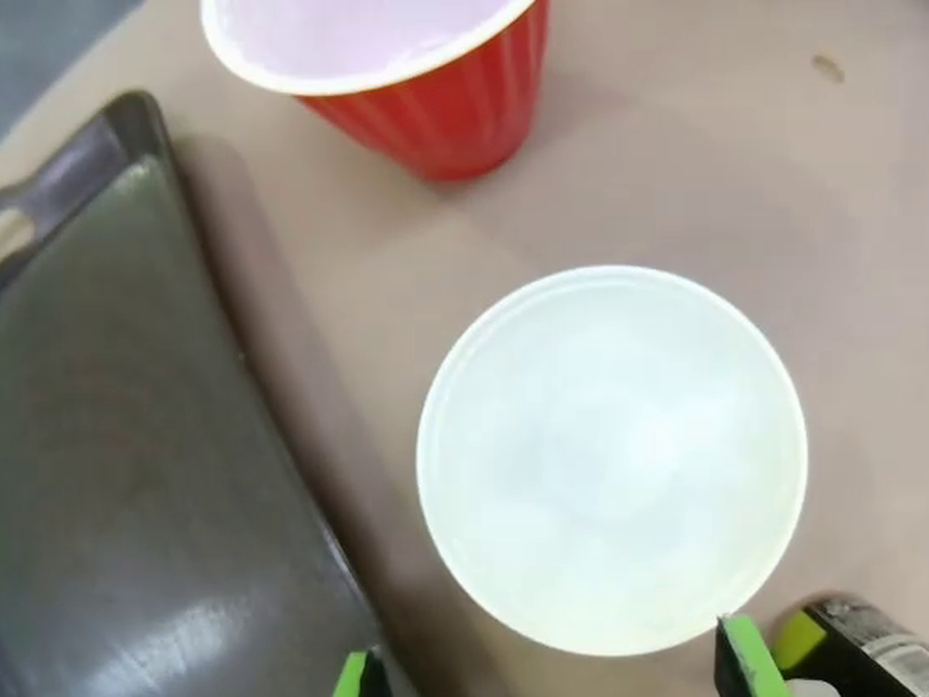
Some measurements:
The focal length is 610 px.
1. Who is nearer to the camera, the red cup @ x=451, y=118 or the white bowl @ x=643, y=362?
The red cup is nearer the lens.
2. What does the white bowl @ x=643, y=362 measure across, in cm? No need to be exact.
It's about 11 centimetres across.
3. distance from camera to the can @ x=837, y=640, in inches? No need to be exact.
Around 7 inches.
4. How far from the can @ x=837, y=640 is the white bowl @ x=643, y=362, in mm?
Approximately 111 millimetres.
